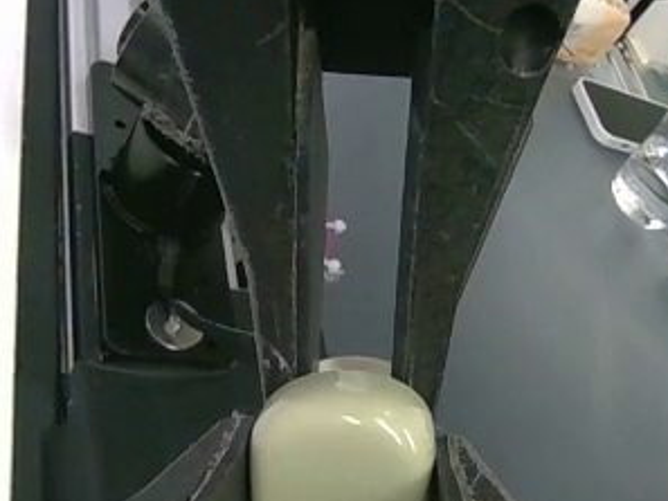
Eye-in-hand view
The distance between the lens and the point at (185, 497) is 10.6 centimeters.
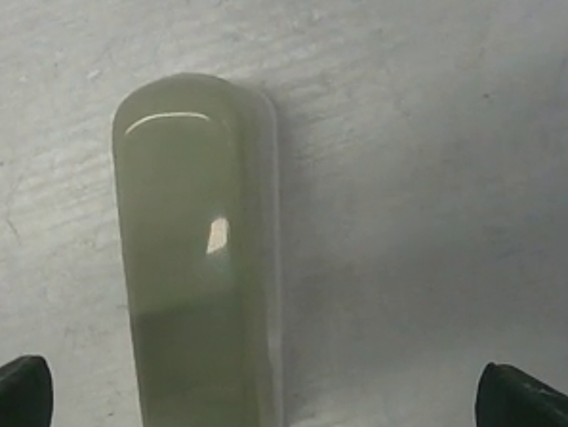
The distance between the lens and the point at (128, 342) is 20.7 centimeters.
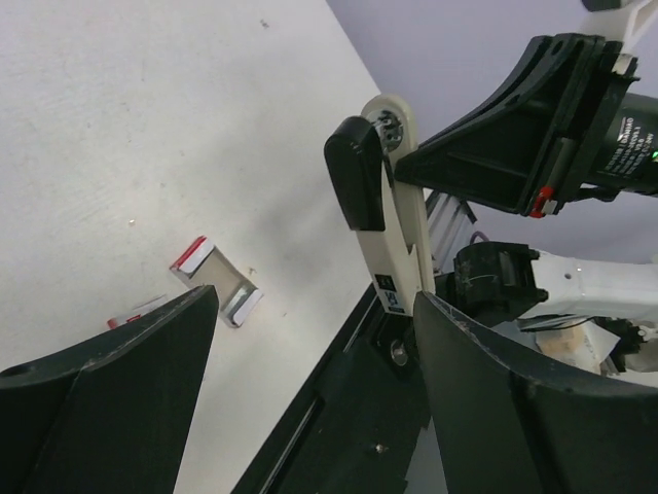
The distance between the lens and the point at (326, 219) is 44.8 centimeters.
